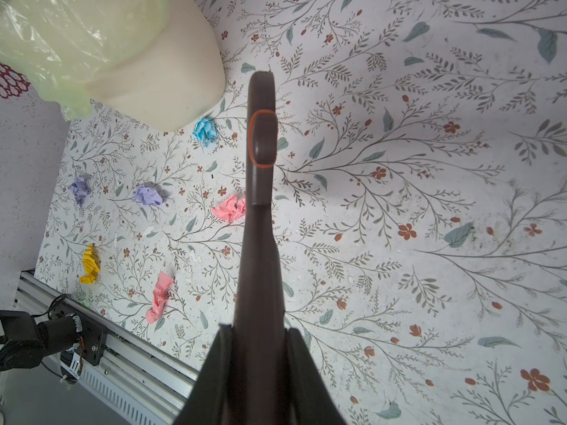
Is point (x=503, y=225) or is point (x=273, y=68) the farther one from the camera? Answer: The farther one is point (x=273, y=68).
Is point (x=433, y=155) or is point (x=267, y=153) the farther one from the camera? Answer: The farther one is point (x=433, y=155).
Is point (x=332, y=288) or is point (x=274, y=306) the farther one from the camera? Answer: The farther one is point (x=332, y=288).
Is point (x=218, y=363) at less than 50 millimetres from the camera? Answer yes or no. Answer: no
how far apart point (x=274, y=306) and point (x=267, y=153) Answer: It comes to 70 millimetres.
